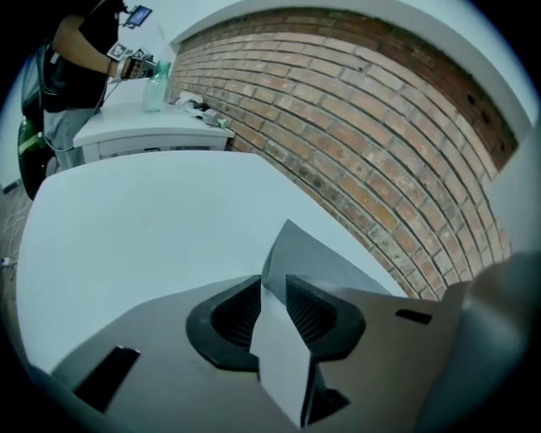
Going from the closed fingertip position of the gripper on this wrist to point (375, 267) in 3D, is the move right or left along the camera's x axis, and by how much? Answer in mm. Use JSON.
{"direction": "right", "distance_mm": 270}

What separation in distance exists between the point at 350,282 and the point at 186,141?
2.093 feet

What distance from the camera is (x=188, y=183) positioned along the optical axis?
0.187 m

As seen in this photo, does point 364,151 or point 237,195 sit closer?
point 237,195

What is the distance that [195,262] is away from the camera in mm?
113

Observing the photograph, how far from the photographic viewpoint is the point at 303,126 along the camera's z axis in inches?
14.50

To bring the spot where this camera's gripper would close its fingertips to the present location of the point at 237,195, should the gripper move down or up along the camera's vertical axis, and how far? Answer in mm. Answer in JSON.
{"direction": "up", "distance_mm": 88}

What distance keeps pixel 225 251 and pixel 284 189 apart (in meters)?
0.241

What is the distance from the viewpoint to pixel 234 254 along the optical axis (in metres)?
0.142

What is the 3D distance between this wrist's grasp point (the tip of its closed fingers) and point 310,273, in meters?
0.078

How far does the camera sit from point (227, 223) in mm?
170

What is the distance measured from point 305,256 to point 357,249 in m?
0.212

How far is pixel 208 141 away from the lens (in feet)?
1.501

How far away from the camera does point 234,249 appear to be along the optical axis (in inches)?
5.81

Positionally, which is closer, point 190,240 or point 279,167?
point 190,240

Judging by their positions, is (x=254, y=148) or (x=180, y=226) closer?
(x=180, y=226)

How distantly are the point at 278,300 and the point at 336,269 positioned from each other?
4.81 inches

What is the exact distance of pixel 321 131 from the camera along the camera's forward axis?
34.6 cm

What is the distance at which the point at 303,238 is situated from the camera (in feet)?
0.704

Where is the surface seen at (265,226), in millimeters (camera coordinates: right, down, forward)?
(-13, 18, 202)

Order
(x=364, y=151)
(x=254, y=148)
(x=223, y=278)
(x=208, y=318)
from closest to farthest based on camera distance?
(x=208, y=318)
(x=223, y=278)
(x=364, y=151)
(x=254, y=148)

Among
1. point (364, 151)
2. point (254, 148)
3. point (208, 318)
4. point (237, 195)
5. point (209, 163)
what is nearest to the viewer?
point (208, 318)

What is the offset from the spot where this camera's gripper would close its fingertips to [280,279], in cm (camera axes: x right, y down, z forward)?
(0.0, 2.4, 3.3)

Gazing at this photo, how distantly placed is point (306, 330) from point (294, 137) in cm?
48.1

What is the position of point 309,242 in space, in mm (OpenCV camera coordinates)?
(63, 48, 216)

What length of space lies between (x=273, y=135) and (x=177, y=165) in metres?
0.356

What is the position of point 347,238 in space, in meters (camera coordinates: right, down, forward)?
(0.201, 0.063, 0.314)
